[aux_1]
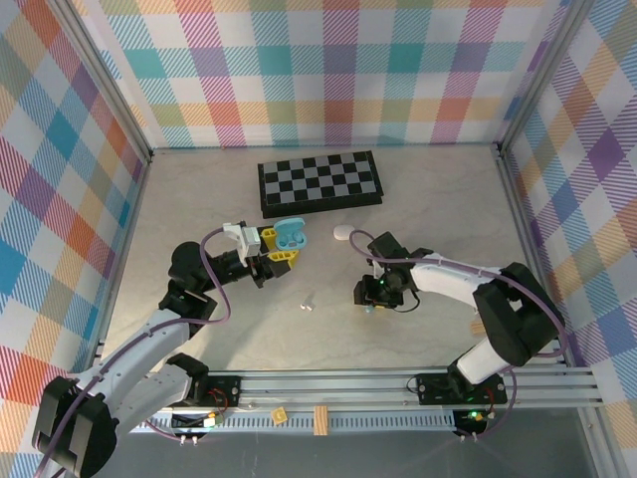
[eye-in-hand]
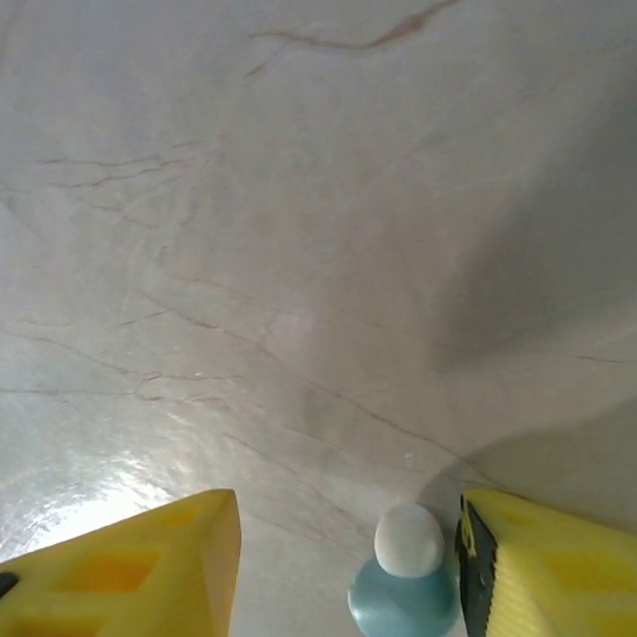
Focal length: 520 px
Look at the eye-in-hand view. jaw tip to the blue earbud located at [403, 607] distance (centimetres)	2
